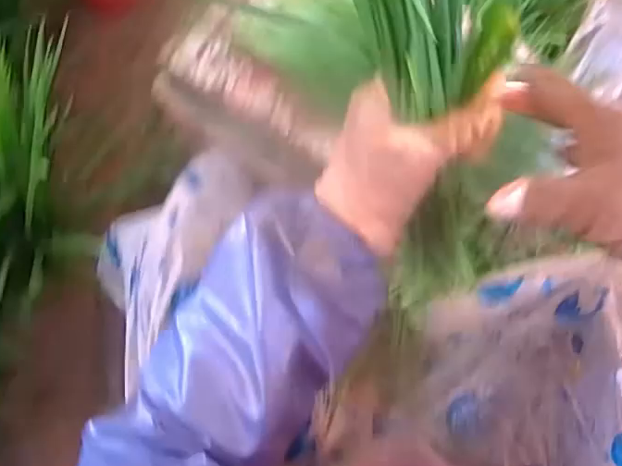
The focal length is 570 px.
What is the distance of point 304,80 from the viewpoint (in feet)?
2.329

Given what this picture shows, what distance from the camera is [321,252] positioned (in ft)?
1.010

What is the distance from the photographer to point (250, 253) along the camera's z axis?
31.1 cm

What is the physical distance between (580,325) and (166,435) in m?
0.372

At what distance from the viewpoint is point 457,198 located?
1.196 ft

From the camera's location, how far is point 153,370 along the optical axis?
320mm

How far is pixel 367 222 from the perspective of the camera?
12.33 inches

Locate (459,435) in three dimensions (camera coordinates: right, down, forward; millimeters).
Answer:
(128, 185, 478)

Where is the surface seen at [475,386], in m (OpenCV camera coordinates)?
(0.148, 0.144, 0.494)

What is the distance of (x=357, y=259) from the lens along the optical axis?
31.3cm

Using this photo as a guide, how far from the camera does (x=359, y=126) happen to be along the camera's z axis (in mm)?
315

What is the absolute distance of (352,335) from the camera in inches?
12.68

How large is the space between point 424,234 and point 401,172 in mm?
95

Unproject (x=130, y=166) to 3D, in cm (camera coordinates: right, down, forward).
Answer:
(-30.7, -10.8, 92.3)

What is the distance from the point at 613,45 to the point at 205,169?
31.93 inches
